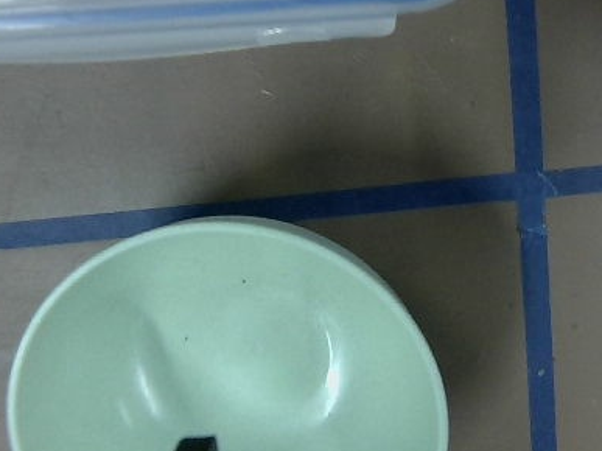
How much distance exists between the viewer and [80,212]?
274 millimetres

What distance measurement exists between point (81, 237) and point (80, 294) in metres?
0.048

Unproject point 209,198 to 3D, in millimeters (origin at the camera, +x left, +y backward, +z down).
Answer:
(33, -266, -10)

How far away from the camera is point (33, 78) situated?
0.261 meters

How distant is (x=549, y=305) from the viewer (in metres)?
0.262

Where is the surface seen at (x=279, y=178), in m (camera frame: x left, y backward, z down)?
(0.008, -0.260, -0.017)

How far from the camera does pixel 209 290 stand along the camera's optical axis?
27.1cm

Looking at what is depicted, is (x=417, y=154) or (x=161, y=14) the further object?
(x=417, y=154)

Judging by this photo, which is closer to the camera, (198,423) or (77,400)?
(77,400)

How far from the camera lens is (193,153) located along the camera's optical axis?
0.262 metres

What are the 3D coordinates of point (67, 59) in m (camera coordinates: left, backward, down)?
(0.080, -0.258, -0.058)

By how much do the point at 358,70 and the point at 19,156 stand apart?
0.411 feet

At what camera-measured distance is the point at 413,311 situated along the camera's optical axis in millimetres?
268

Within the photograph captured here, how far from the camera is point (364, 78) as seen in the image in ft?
0.809

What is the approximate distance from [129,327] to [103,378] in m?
0.019

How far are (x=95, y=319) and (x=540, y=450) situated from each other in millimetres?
174

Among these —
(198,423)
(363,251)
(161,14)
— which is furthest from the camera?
(198,423)

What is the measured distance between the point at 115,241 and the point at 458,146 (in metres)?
0.130

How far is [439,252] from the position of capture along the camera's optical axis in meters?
0.261

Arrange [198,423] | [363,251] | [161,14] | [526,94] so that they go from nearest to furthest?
[161,14] < [526,94] < [363,251] < [198,423]

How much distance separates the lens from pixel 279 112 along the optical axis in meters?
0.254

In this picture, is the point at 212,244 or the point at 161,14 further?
the point at 212,244

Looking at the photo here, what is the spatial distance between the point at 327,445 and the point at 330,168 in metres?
0.106
